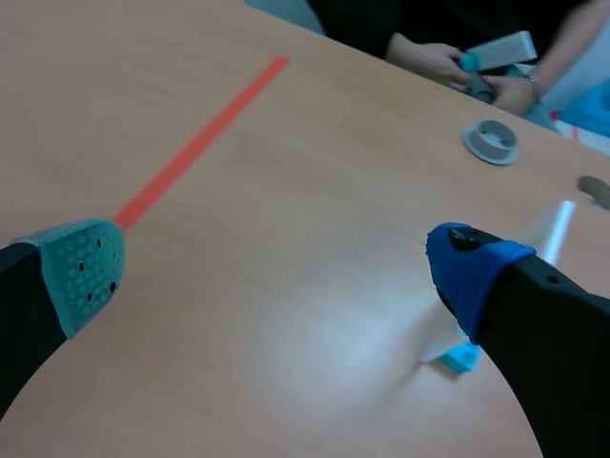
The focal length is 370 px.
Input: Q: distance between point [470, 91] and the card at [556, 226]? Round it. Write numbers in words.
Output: Forty-eight centimetres.
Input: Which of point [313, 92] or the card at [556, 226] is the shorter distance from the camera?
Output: The card at [556, 226].
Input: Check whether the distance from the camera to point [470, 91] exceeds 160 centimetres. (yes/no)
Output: No.
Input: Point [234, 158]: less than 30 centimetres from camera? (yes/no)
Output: No.
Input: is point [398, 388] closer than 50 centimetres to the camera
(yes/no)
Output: Yes.
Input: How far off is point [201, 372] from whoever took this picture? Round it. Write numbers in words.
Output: Thirty centimetres.
